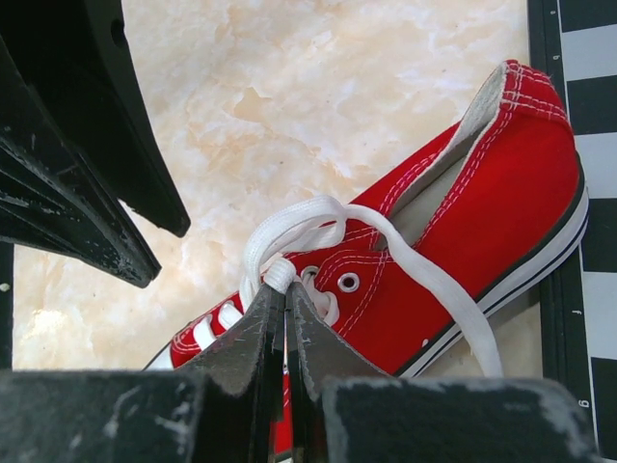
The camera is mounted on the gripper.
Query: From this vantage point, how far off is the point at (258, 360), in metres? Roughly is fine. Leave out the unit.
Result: 0.08
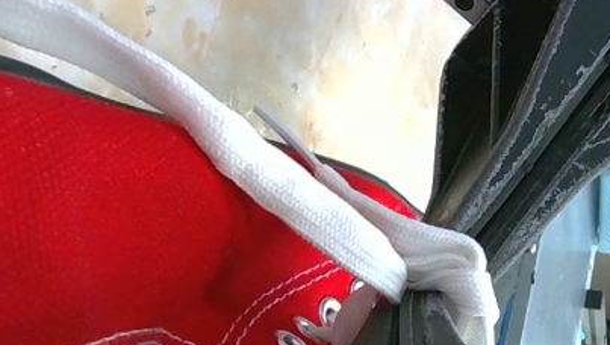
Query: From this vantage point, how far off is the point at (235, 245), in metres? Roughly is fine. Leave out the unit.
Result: 0.12
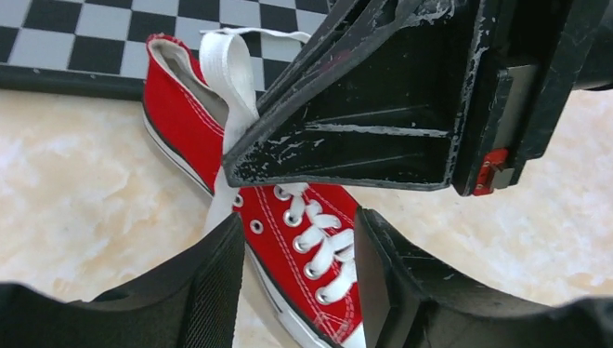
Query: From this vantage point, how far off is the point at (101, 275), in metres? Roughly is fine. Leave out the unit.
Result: 0.24
